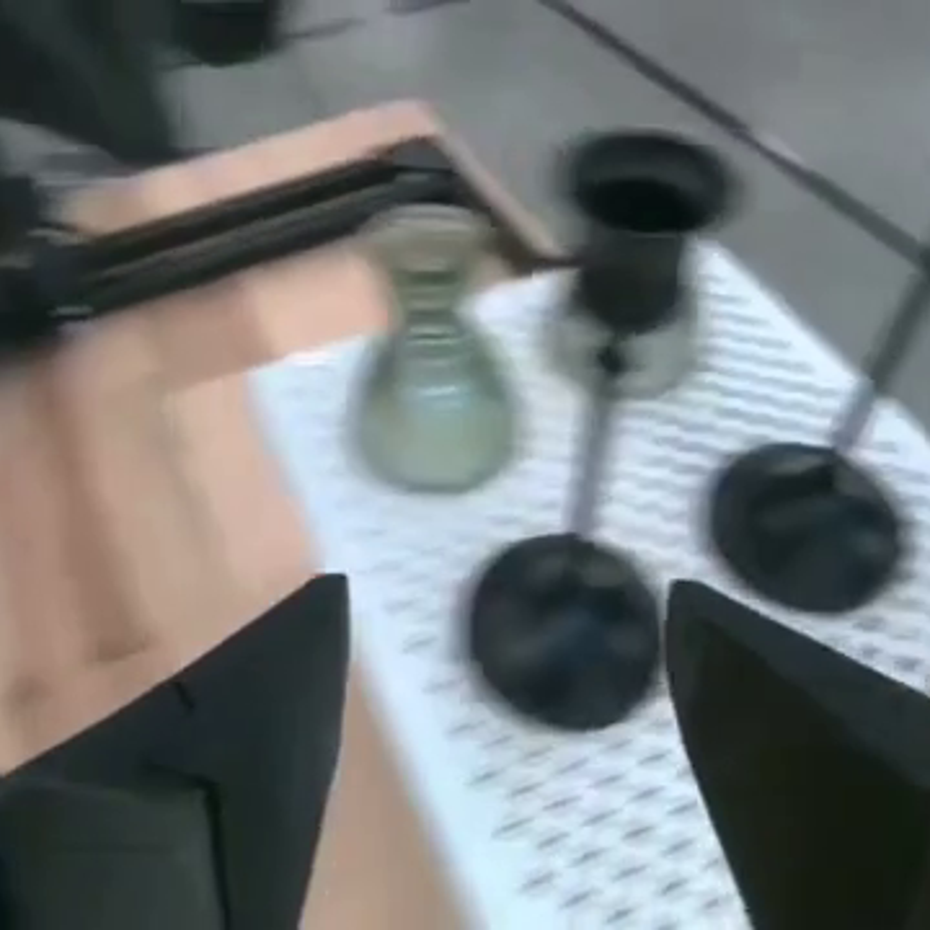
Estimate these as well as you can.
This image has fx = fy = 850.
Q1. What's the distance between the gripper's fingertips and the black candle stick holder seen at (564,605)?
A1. Around 14.7 centimeters, I'd say.

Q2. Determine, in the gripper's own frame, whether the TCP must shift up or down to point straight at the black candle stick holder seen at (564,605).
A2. Move down.

